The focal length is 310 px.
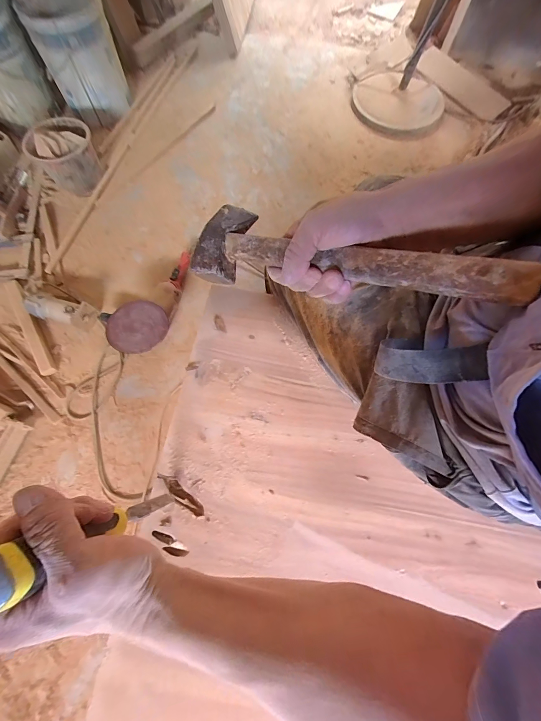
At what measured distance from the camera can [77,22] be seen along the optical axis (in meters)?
1.020

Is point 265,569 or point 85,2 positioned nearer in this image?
point 265,569

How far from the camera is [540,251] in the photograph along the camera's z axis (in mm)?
258

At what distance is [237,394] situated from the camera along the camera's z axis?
18.49 inches

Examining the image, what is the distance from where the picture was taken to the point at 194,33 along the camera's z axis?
147.2 cm

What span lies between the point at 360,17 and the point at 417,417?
8.423 feet

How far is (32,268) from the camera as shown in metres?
1.117

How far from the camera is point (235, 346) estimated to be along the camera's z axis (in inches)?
19.66

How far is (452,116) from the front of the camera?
1.430 metres

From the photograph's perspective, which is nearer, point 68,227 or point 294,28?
point 68,227

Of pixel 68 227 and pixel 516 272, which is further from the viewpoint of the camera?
pixel 68 227

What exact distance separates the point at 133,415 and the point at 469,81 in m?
2.052

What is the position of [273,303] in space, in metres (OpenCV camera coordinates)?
(0.006, -0.097, 0.529)

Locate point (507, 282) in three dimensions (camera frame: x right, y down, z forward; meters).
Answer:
(0.180, -0.060, 0.234)

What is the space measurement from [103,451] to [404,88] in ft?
6.295

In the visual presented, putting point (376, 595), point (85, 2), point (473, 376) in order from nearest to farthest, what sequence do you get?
point (376, 595), point (473, 376), point (85, 2)

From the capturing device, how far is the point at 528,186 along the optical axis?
0.866 feet

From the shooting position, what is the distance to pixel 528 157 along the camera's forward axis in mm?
258

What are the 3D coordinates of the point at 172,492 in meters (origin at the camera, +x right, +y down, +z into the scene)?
(-0.134, 0.181, 0.423)

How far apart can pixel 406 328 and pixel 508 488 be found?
0.181 meters

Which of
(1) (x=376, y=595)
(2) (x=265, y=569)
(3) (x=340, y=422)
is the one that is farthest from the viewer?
(3) (x=340, y=422)

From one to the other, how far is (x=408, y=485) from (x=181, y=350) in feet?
2.722

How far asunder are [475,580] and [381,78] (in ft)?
6.242
